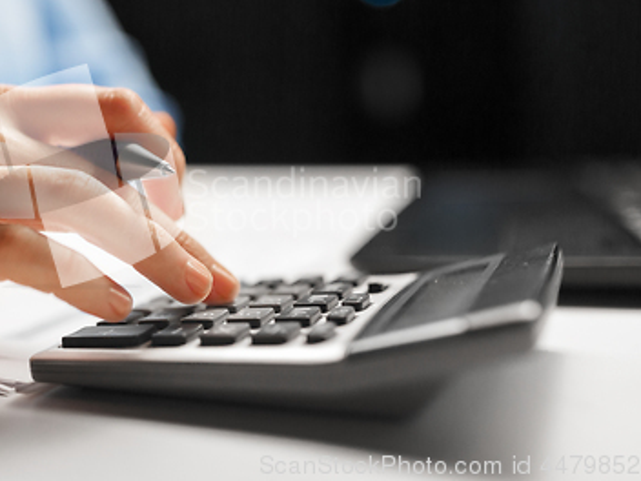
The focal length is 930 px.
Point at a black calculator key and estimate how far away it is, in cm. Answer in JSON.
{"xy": [110, 336], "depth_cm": 29.2}
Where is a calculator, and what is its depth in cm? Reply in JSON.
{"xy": [321, 337], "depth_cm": 26.9}
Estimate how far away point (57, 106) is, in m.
0.37
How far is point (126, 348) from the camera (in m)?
0.29
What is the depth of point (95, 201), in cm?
32.1
